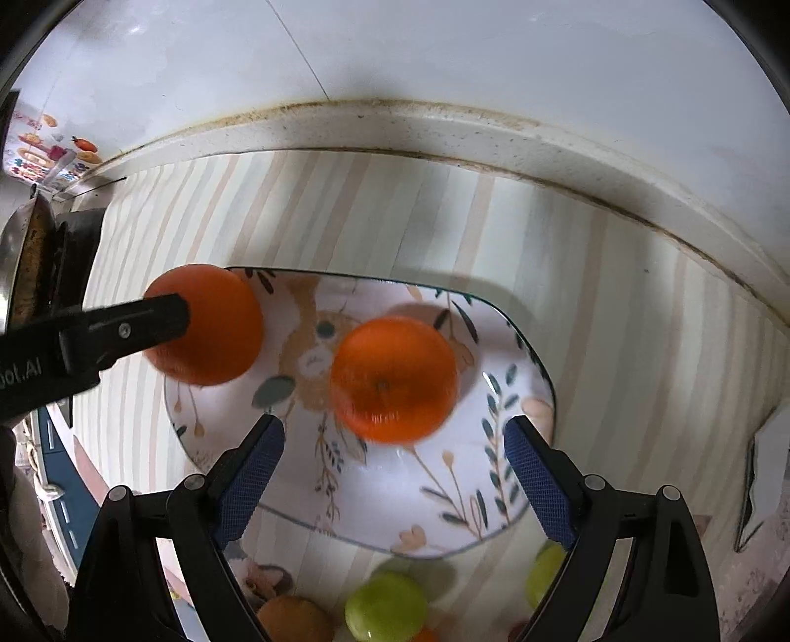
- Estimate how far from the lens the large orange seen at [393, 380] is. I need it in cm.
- The camera is 12.9cm from the large orange seen at [393, 380].
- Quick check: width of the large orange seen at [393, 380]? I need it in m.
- I'd put it at 0.058m.
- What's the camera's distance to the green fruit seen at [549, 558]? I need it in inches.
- 5.1in or so.
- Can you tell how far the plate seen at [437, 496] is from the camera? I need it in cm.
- About 16.5cm from the camera.
